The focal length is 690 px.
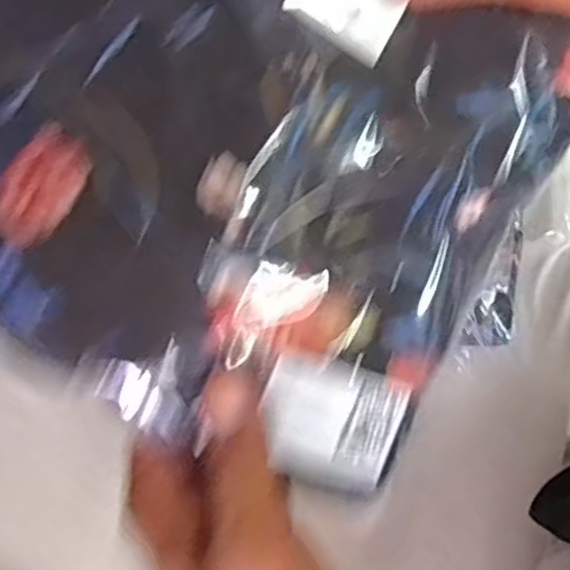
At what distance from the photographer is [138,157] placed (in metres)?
0.249

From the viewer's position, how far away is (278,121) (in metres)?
0.251

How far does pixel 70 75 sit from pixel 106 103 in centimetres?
1.7

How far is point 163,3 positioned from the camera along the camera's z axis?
25.9 cm

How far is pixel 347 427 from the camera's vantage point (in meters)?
0.265

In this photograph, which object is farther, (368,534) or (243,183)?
(368,534)

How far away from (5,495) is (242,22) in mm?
495

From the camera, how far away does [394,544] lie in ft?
1.773

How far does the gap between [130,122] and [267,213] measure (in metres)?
0.059

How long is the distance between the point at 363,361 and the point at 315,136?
8.6 centimetres

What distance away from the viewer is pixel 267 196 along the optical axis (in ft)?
0.814

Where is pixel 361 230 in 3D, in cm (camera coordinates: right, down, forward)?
(3.0, -2.1, 26.5)

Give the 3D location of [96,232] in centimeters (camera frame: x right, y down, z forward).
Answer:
(-6.5, -1.9, 24.9)

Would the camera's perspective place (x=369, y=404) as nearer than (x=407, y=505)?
Yes

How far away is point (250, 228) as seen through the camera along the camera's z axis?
244 millimetres

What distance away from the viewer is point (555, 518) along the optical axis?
1.495 feet

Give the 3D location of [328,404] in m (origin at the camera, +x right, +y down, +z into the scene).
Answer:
(0.017, 0.044, 0.260)

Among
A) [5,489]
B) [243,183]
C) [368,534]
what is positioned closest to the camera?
[243,183]

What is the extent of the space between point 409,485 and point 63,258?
0.383 meters

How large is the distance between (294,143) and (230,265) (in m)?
0.052

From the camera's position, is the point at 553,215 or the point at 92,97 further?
the point at 553,215

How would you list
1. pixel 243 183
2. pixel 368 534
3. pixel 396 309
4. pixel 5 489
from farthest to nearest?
pixel 5 489, pixel 368 534, pixel 396 309, pixel 243 183

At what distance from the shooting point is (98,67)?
0.256m
